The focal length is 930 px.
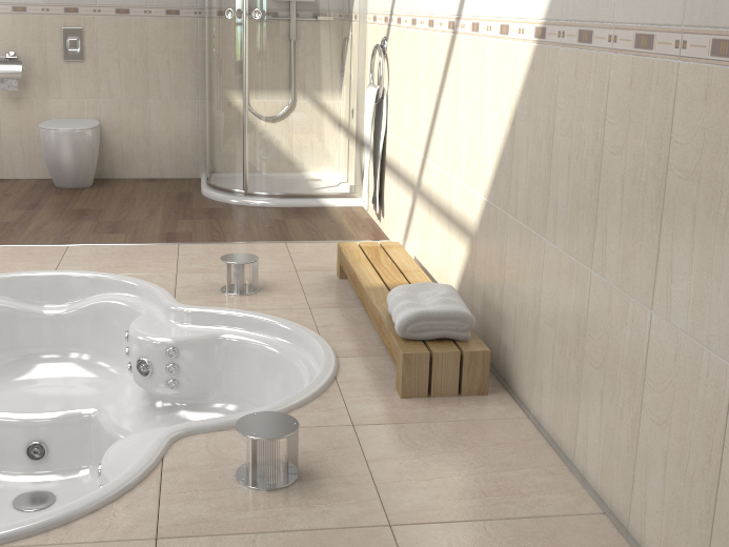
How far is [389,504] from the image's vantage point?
2138 millimetres

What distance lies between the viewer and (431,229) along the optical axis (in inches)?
146

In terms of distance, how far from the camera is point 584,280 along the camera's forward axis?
2.26 meters

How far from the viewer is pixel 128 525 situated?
2.01 m

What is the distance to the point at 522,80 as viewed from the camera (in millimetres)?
2643

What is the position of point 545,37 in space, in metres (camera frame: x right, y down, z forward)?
(0.48, -0.62, 2.46)

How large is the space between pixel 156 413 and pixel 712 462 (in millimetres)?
2188

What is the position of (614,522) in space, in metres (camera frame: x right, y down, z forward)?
(0.55, 0.55, 2.10)

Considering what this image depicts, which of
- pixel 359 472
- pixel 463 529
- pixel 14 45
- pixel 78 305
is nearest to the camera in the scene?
pixel 463 529

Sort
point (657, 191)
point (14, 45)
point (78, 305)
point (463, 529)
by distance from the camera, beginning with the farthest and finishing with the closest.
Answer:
point (14, 45) > point (78, 305) > point (463, 529) > point (657, 191)

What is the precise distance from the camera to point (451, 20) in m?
3.35

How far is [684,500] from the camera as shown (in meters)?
1.82

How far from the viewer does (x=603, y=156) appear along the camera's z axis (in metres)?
2.13

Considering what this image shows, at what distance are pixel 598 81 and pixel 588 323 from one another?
0.57 meters

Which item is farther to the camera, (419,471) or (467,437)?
(467,437)

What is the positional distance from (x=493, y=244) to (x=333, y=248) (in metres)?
1.50

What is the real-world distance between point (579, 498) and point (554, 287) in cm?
54

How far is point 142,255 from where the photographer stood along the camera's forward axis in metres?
4.12

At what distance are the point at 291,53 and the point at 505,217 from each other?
2528mm

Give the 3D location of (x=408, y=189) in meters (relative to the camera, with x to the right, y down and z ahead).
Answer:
(0.19, -0.37, 4.10)

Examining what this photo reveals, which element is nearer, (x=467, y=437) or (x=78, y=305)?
(x=467, y=437)

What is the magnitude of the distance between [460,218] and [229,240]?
4.88 ft

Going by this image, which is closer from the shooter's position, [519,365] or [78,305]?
[519,365]
